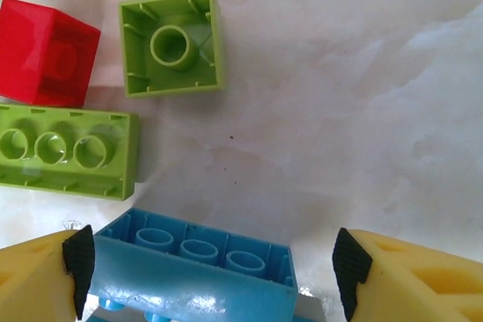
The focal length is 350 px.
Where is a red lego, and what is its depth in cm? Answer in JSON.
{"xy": [39, 62], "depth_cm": 10.9}
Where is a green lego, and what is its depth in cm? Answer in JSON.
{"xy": [58, 150], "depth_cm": 13.4}
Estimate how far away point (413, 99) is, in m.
0.121
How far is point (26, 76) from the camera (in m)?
0.110
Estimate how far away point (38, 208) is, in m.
0.144
